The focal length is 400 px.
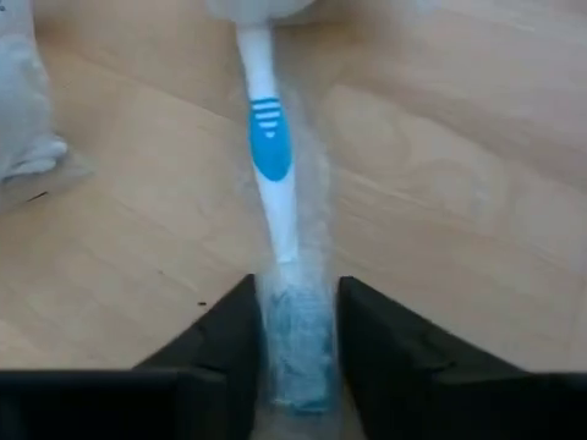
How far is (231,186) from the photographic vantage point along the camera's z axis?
0.12m

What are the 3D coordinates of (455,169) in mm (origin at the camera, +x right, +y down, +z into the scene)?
(48, -15, 124)

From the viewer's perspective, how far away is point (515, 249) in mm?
114

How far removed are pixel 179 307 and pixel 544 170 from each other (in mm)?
114

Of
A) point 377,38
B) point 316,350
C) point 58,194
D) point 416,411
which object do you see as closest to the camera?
point 416,411

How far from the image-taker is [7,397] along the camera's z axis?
0.03 m

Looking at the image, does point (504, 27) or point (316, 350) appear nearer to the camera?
point (316, 350)

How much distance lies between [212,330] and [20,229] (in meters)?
0.08

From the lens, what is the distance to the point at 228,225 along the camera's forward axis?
0.11 m

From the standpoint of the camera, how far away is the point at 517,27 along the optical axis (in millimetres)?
151

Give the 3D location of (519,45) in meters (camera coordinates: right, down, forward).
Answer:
(0.079, -0.062, 0.147)

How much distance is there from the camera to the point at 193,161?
0.400 ft

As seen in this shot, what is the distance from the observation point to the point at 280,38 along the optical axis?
0.14 m

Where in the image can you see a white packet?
(256,7)

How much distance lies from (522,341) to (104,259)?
0.366 ft

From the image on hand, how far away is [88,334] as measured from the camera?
0.323 feet

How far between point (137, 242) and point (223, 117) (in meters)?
0.05

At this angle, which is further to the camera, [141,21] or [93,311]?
[141,21]
